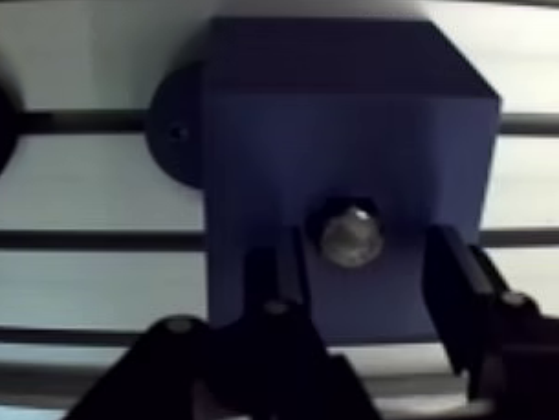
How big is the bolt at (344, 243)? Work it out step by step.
Physical span ≈ 1.6 cm
Opposite edges: (325, 256), (378, 222)
Span in pixels = sqrt((378 - 325)^2 + (256 - 222)^2) = 63 px
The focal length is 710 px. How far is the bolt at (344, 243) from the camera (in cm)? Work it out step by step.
Distance = focal length * physical span / span in pixels = 710 * 1.6 / 63 = 18.0 cm
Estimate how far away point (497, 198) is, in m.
0.261
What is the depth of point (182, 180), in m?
0.240
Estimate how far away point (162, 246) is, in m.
0.271
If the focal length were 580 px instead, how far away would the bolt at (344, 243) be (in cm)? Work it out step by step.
Distance = focal length * physical span / span in pixels = 580 * 1.6 / 63 = 14.7 cm
